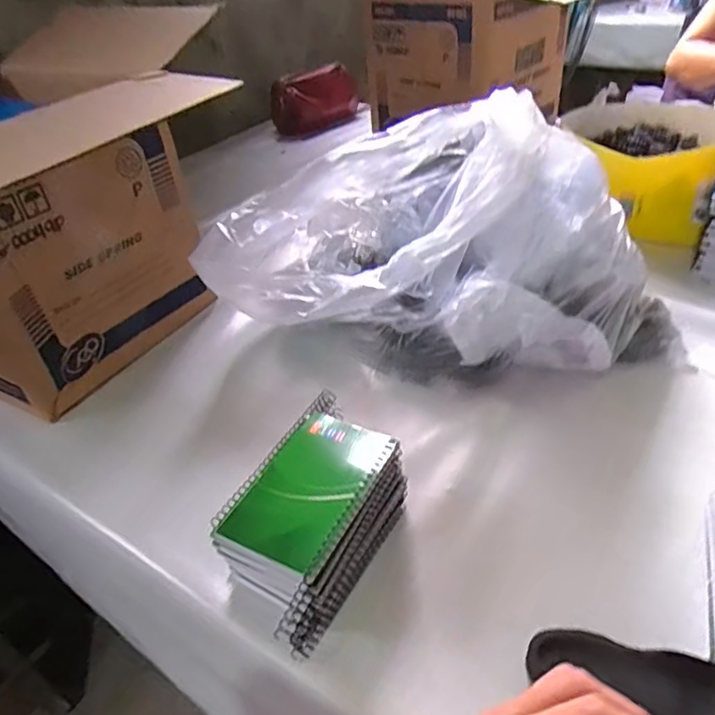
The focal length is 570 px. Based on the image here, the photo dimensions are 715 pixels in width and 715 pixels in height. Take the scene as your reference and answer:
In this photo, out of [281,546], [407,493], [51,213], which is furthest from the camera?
[51,213]

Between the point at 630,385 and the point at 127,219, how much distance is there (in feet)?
1.857

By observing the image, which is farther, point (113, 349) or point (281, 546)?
point (113, 349)

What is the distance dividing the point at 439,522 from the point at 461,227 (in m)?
0.254

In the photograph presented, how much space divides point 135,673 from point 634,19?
8.358 ft

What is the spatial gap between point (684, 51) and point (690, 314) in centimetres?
76.3

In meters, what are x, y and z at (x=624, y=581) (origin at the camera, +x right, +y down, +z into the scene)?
(0.200, 0.167, 0.429)

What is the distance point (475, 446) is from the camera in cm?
54.6

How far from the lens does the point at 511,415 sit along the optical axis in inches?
22.32

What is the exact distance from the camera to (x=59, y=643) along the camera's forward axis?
1.226m

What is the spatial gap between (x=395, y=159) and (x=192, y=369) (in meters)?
0.338

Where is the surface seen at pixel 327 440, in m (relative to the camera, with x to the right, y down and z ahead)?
(-0.024, 0.066, 0.459)

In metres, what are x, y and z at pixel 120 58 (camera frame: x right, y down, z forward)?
(-0.383, -0.483, 0.927)

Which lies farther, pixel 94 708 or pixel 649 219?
pixel 94 708

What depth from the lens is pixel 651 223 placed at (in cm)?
77.8

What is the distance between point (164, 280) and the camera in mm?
698

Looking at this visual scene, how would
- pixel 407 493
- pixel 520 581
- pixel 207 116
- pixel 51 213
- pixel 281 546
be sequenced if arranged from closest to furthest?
pixel 281 546 < pixel 520 581 < pixel 407 493 < pixel 51 213 < pixel 207 116

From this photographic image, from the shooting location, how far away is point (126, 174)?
0.621 meters

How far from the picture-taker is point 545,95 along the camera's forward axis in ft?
3.740

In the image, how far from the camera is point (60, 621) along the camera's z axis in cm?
122.5

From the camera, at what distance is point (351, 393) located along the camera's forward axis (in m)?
0.625

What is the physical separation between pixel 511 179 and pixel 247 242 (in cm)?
28.5

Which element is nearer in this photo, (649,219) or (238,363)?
(238,363)
